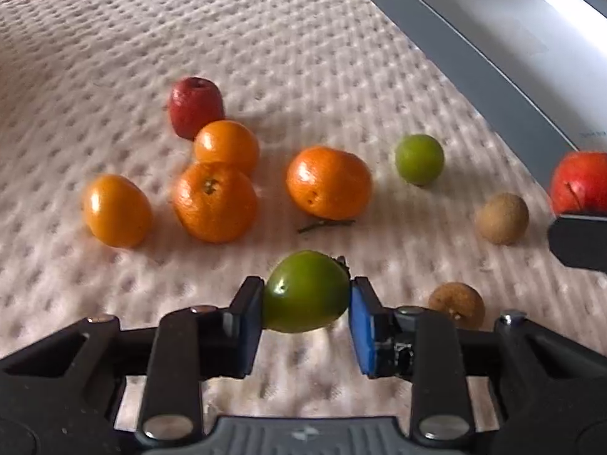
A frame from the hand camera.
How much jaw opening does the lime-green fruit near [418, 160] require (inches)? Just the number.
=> 1.1
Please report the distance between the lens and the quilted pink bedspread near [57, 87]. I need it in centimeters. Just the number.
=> 31.5
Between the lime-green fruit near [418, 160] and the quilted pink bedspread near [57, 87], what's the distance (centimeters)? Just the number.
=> 26.6
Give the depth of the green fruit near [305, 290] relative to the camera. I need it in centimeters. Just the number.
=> 14.0
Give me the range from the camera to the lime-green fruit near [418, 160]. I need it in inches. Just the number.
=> 9.2
